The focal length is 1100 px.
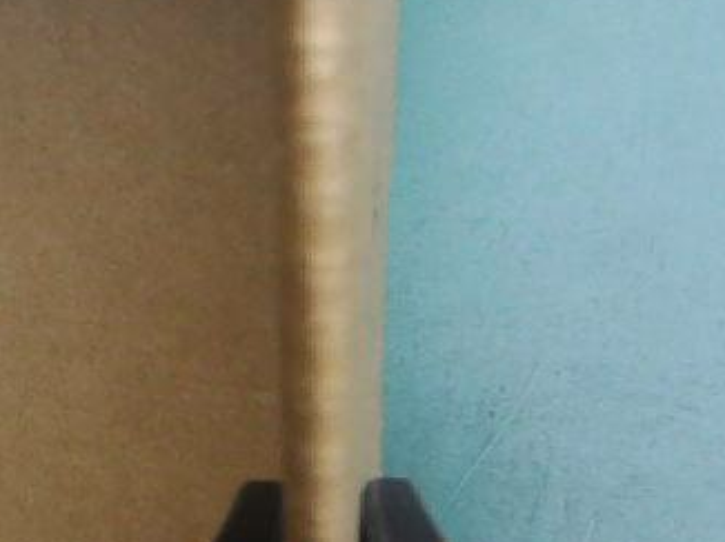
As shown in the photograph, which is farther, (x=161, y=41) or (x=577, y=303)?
(x=577, y=303)

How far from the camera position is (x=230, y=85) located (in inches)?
6.34

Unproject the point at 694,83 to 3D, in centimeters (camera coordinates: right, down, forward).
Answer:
(12.8, -7.2, 43.1)

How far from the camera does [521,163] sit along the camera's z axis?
0.428 m

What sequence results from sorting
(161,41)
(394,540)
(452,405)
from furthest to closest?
1. (452,405)
2. (161,41)
3. (394,540)

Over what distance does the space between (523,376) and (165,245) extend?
25.0cm

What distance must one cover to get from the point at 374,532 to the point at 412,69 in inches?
14.22

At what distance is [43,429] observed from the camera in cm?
17.5

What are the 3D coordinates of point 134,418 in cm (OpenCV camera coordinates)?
(-3.6, 2.4, 17.4)

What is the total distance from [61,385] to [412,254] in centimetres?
25.7

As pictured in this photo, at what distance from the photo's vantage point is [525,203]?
42.2cm

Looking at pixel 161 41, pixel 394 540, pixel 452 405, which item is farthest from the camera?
pixel 452 405

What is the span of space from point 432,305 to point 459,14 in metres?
0.127

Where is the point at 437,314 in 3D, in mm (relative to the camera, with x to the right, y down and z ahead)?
(28, 16, 410)

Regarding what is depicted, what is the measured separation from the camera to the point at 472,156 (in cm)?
43.2

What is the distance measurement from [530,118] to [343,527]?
356 mm

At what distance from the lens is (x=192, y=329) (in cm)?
17.0

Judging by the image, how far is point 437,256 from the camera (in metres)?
0.418

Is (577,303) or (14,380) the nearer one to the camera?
(14,380)

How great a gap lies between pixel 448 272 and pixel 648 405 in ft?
0.282

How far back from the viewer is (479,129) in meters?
0.435

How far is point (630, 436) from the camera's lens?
38.6cm
